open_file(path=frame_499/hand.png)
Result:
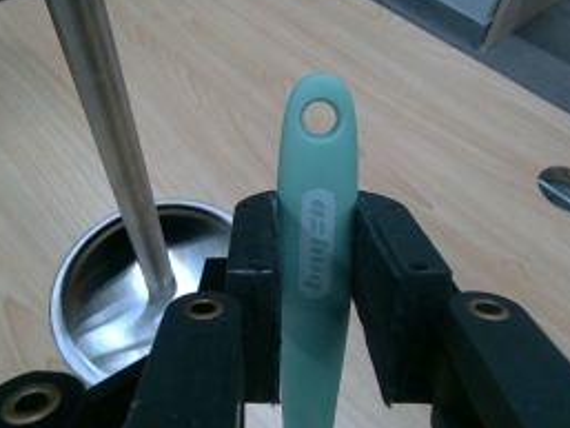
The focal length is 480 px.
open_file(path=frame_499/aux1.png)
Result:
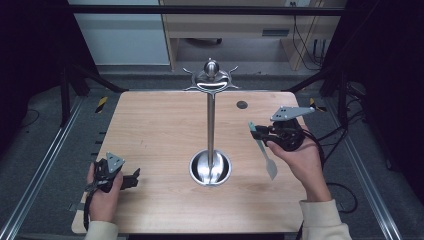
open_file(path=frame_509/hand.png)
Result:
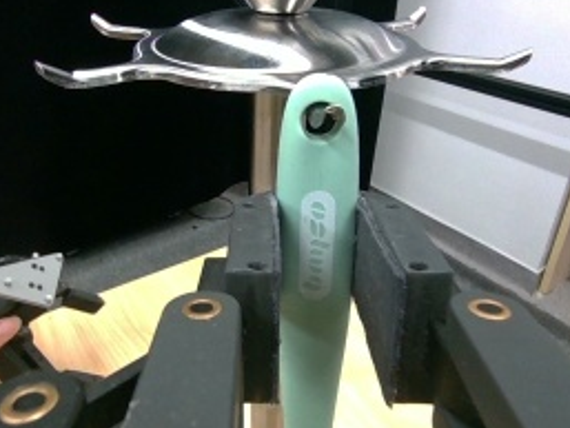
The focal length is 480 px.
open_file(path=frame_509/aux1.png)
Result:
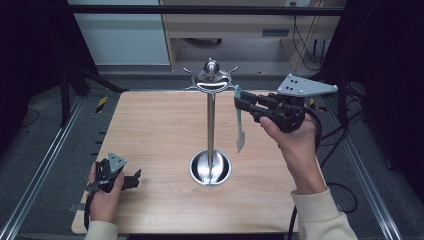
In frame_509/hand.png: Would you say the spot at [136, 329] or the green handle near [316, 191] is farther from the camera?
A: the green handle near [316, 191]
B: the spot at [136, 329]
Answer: B
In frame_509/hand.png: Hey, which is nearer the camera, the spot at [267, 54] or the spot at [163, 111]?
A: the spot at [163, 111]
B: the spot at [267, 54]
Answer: B
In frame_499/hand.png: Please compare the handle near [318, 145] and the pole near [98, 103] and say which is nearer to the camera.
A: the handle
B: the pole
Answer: A
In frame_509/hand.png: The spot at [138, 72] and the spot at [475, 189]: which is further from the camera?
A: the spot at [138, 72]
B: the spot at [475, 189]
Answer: B
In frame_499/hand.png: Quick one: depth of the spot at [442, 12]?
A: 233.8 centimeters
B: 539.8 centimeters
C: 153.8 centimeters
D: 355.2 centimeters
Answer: C
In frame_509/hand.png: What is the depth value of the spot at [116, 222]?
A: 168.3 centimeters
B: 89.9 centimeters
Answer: A
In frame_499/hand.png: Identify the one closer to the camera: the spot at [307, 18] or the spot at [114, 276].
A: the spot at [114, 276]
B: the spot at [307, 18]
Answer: A
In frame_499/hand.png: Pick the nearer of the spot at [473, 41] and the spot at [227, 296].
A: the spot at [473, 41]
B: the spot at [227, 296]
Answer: B
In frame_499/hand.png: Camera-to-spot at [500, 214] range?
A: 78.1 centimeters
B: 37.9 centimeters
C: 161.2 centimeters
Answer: B
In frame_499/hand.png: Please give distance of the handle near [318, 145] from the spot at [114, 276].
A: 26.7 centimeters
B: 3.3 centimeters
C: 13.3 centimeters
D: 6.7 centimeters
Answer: A
